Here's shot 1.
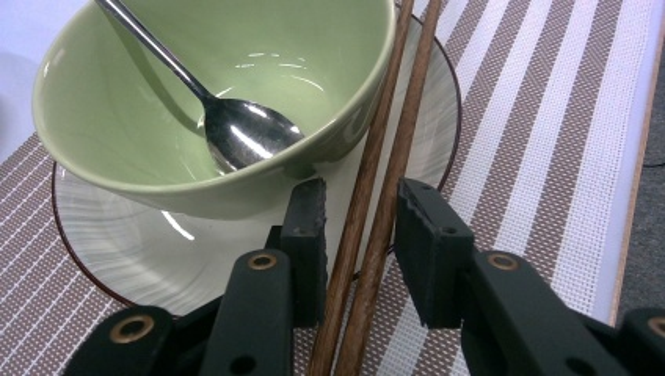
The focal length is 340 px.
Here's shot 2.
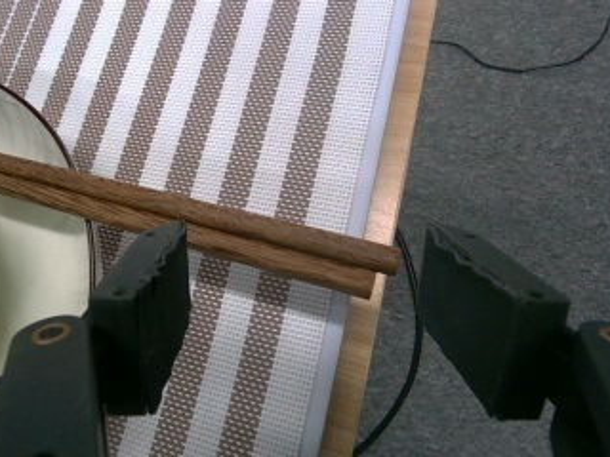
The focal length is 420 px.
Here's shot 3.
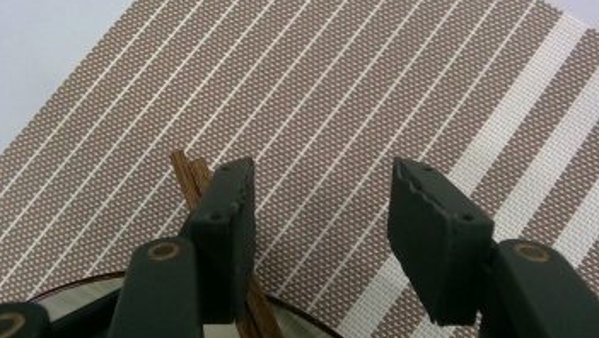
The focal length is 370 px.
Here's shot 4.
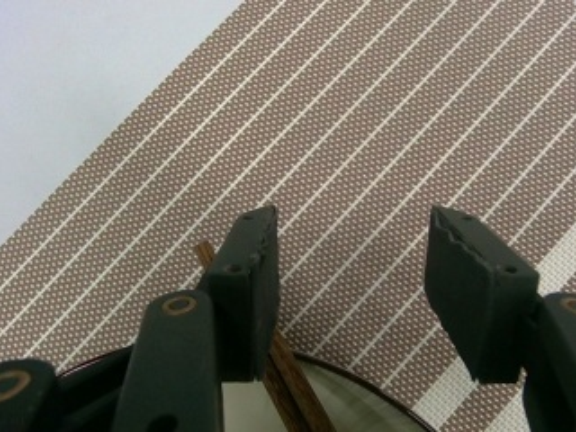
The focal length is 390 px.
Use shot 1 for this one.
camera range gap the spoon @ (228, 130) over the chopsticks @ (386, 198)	37 mm
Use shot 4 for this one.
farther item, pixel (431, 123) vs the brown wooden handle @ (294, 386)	pixel (431, 123)
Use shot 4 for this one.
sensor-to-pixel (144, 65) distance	160 mm
